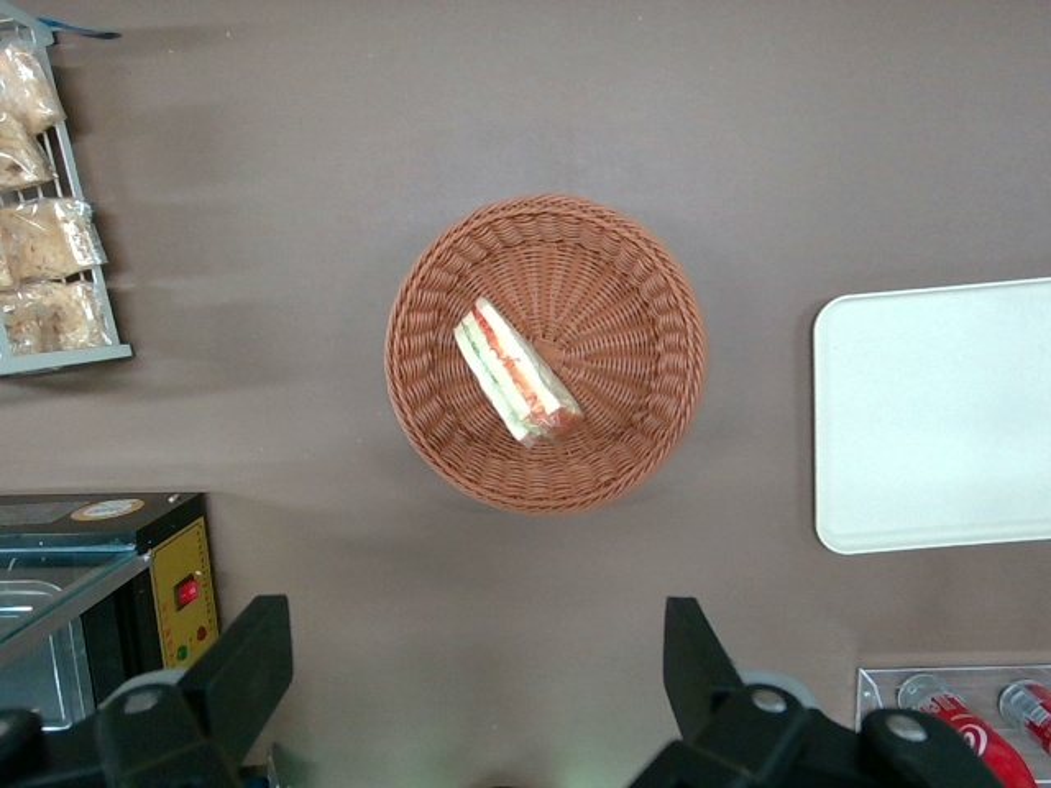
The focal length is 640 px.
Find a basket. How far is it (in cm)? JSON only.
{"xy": [639, 327], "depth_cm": 61.4}
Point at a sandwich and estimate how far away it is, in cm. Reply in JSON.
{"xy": [513, 370], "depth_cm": 54.5}
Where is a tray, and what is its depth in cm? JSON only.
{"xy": [936, 411], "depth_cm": 63.4}
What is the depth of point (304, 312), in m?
0.639
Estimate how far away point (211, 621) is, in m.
0.683
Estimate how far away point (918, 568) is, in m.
0.666
